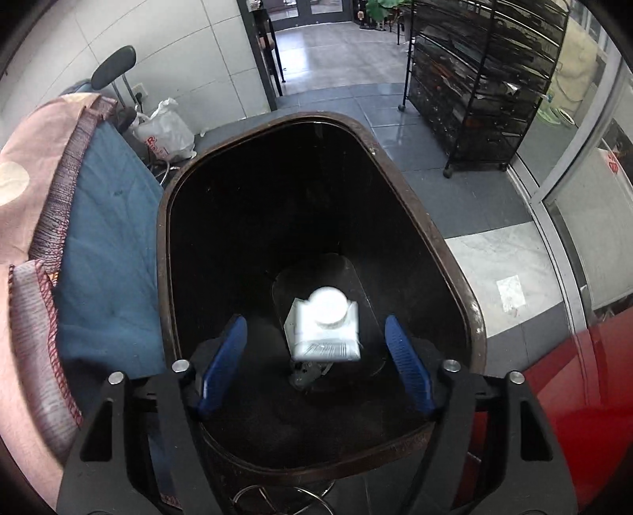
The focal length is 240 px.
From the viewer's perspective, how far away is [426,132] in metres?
0.93

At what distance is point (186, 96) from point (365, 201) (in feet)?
4.06

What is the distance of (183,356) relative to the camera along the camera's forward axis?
0.15 m

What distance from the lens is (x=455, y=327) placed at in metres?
0.14

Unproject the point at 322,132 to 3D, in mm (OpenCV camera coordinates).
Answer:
(5, -130, 232)

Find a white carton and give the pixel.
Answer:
[325,329]

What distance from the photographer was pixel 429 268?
0.16 meters

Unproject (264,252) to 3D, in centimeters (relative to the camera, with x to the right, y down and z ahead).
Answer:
(-8.9, -0.7, 40.4)

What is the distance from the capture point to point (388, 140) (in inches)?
36.47

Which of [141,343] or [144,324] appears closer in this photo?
[141,343]

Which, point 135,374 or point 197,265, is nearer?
point 135,374

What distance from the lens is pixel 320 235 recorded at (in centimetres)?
42.1

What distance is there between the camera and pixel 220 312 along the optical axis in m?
0.25

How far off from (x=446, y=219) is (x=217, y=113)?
120.6 centimetres

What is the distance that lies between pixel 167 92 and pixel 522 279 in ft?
5.72

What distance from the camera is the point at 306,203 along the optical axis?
336 mm

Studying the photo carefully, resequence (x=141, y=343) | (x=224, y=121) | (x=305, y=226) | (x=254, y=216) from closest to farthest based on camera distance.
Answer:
(x=141, y=343)
(x=254, y=216)
(x=305, y=226)
(x=224, y=121)

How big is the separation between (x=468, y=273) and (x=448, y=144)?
1.630ft

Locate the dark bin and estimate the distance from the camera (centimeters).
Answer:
(409, 264), 19.2 centimeters
